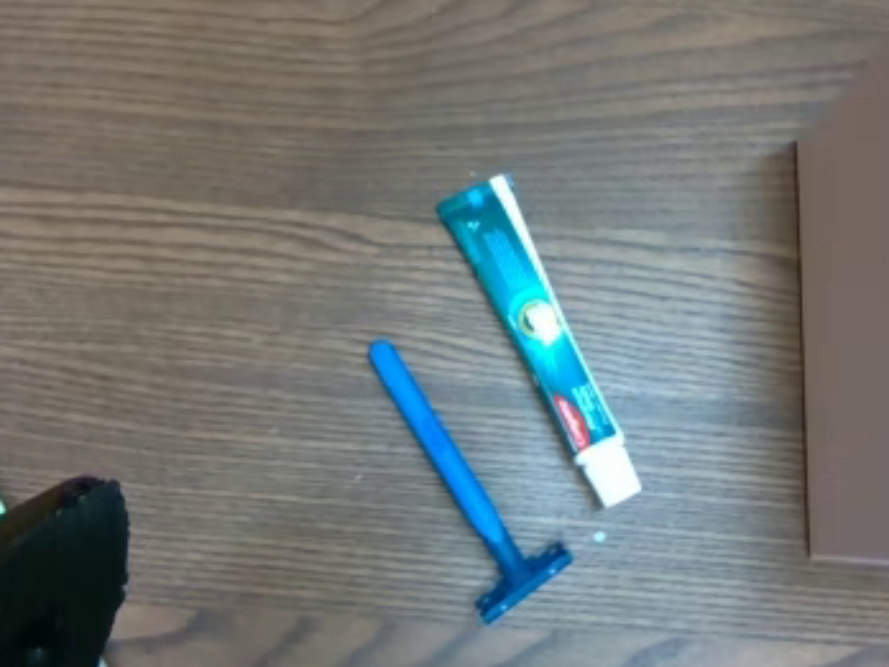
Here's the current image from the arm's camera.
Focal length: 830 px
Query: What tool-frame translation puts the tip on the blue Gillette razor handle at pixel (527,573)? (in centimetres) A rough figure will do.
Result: Right: 0cm, down: 18cm, forward: 15cm
